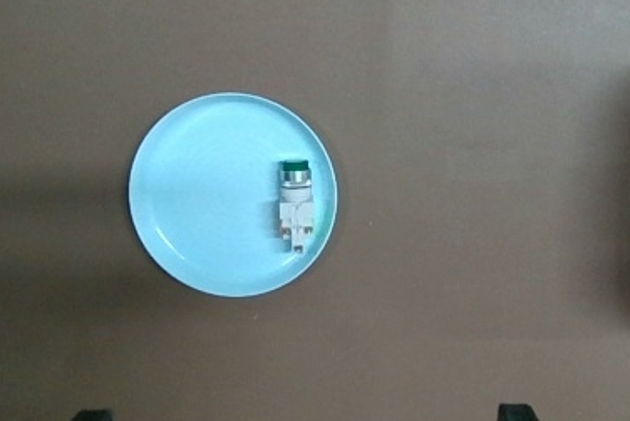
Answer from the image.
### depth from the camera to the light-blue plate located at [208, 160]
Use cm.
Close to 58.6 centimeters.

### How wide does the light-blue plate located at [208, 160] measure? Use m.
That'd be about 0.187 meters.

